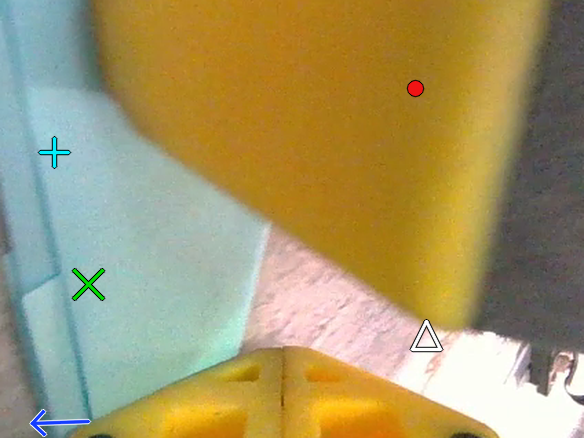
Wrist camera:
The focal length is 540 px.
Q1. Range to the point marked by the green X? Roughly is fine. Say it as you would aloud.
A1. six centimetres

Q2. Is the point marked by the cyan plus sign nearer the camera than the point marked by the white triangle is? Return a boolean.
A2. true

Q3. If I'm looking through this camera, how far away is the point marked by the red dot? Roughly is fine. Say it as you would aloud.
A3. three centimetres

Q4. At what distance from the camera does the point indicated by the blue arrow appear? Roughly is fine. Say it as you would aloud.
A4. seven centimetres

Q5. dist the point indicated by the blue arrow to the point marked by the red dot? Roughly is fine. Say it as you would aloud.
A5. six centimetres

